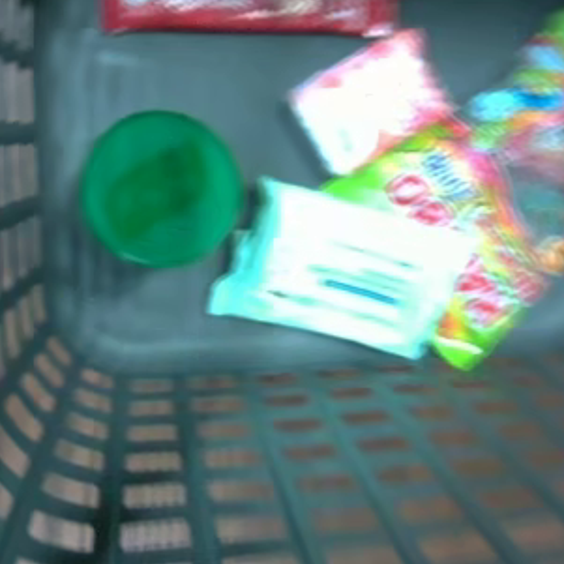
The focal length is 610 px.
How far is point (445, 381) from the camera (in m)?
0.34
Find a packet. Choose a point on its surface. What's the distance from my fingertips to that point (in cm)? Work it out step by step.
Where the fingertips would meet: pixel (268, 462), depth: about 9.5 cm
Packet: pixel (345, 272), depth: about 33.7 cm
Forward = object depth - fingertip depth = 33.7 - 9.5 = 24.2 cm
Right of the fingertips: about 4.0 cm
Down from the fingertips: about -1.9 cm
Total distance = sqrt(forward^2 + right^2 + down^2) = sqrt(24.2^2 + 4.0^2 + (-1.9)^2) = 24.6 cm
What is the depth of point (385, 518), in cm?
23.6
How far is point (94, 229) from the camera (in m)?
0.25
